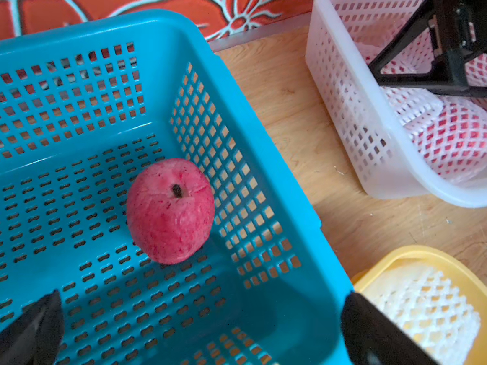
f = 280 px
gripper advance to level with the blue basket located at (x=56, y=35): 6 inches.
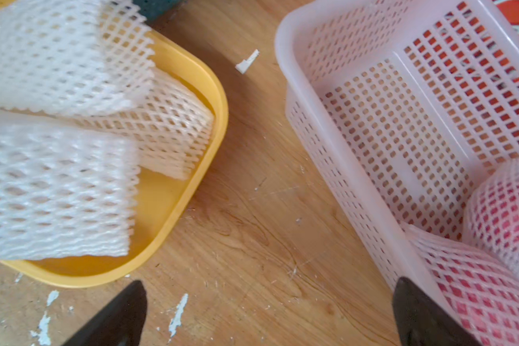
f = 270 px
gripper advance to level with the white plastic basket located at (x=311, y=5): 7 inches.
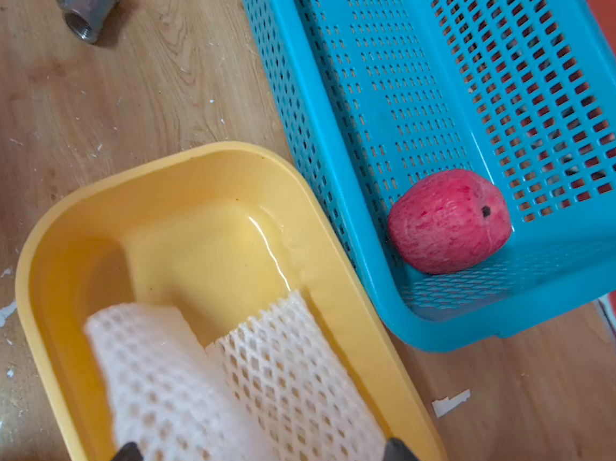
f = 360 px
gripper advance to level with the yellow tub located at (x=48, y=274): 4 inches.
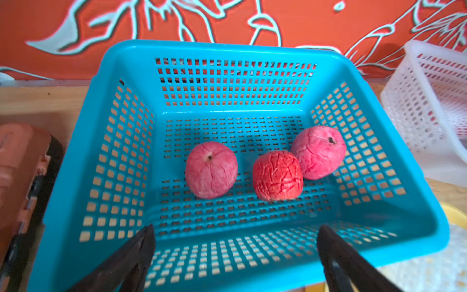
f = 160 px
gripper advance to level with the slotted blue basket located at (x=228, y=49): 8 inches.
